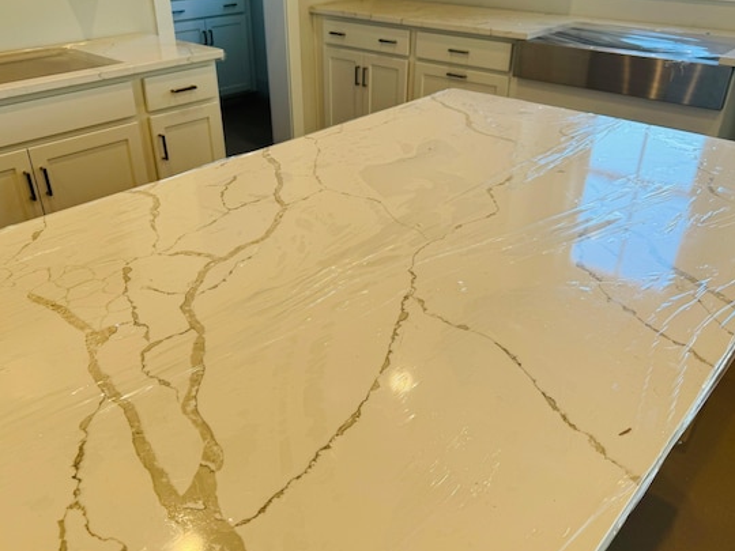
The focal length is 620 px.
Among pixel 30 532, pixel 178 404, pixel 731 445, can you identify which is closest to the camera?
pixel 30 532

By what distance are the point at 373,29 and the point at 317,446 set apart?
123 inches

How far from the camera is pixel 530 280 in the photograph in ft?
3.26

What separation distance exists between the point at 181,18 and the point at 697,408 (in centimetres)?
449

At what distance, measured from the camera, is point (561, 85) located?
2784mm

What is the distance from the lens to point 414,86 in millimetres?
3353

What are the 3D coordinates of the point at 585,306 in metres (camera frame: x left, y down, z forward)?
(-0.32, 0.05, 0.93)

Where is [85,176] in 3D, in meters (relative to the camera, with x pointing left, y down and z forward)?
(1.04, -0.37, 2.26)

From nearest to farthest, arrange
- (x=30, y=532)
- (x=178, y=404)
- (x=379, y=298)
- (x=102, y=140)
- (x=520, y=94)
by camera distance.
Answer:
1. (x=30, y=532)
2. (x=178, y=404)
3. (x=379, y=298)
4. (x=102, y=140)
5. (x=520, y=94)

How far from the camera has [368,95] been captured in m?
3.62

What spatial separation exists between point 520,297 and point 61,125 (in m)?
1.84

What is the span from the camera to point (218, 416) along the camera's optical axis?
724 millimetres

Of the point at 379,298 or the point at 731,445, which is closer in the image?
the point at 379,298

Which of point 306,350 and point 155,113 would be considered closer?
point 306,350

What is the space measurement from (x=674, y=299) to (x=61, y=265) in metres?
0.96

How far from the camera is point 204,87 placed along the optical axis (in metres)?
2.50

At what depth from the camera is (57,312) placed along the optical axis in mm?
897

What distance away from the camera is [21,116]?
6.65ft

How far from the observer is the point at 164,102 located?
238 cm

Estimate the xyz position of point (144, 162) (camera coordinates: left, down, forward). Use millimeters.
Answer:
(876, -444, 2423)

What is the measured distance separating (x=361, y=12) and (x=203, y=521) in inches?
129

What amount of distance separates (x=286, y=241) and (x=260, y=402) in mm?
400

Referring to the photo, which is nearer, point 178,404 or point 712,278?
point 178,404
